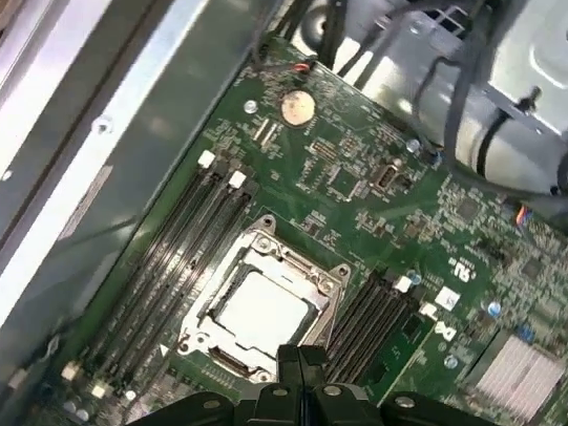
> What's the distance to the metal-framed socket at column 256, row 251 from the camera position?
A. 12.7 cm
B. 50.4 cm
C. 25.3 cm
C
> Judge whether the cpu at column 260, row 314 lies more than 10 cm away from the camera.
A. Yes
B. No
A
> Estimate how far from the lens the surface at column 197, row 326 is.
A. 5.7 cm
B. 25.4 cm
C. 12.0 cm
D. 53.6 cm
B
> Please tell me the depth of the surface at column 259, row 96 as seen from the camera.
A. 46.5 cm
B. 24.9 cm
B
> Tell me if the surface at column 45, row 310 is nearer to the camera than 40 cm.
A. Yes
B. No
A
